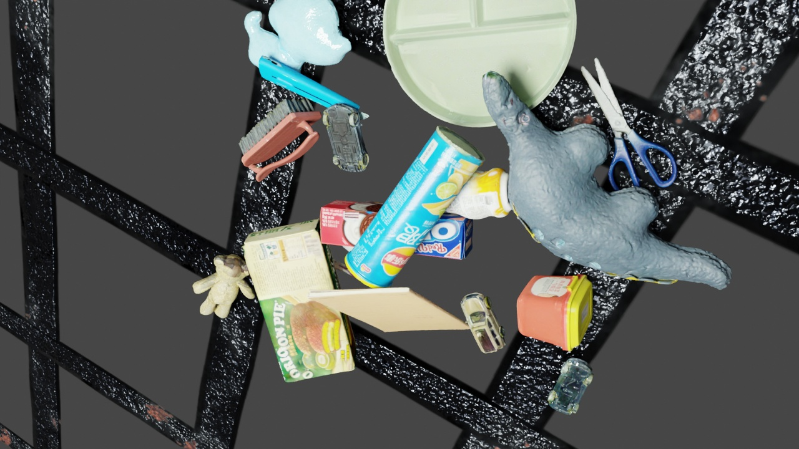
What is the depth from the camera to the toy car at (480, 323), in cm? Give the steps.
Edge pixels: (469, 293), (496, 352)
Actual span across the line of sight: about 9.3 cm
Apparent span = sqrt((496 - 469)^2 + (352 - 293)^2) = 65 px
Focal length: about 570 px
Depth = focal length * actual span / apparent span = 570 * 9.3 / 65 = 81.6 cm
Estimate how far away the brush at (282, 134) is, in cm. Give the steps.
Edge pixels: (245, 166), (311, 103)
Actual span across the line of sight: about 13.3 cm
Apparent span = sqrt((311 - 245)^2 + (166 - 103)^2) = 91 px
Depth = focal length * actual span / apparent span = 570 * 13.3 / 91 = 83.3 cm
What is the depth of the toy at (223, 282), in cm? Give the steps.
Edge pixels: (213, 259), (229, 312)
Actual span across the line of sight: about 9.7 cm
Apparent span = sqrt((229 - 213)^2 + (312 - 259)^2) = 55 px
Depth = focal length * actual span / apparent span = 570 * 9.7 / 55 = 100.5 cm
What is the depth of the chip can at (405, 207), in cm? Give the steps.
Edge pixels: (463, 139), (360, 282)
Actual span across the line of sight: about 21.9 cm
Apparent span = sqrt((463 - 360)^2 + (282 - 139)^2) = 176 px
Depth = focal length * actual span / apparent span = 570 * 21.9 / 176 = 70.9 cm
